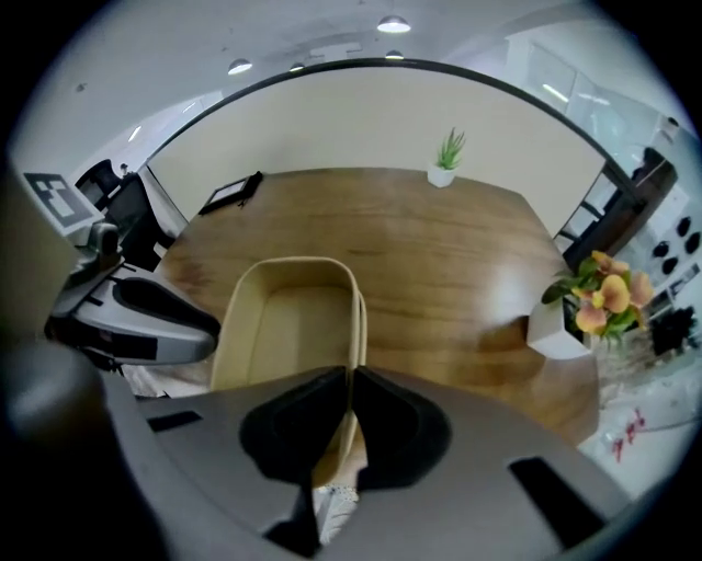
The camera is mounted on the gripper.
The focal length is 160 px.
Question: Is point (260, 282) nearer to the camera than point (303, 381), or the other way round?
Answer: Point (303, 381).

Question: Which is closer to the camera if you compare point (486, 307) and point (310, 195)?
Answer: Point (486, 307).

Question: How far away from the viewer does point (292, 342) sit? No need to be exact.
Answer: 14 cm.

Question: camera to point (467, 239) distance pls
No need to be exact.
Answer: 24 cm.

Question: So how far away from us is point (264, 313) in this picture? No need to be exact.
Answer: 15 cm.

Question: how far point (264, 313) from point (303, 381)
No need to be exact.
Answer: 9 cm.

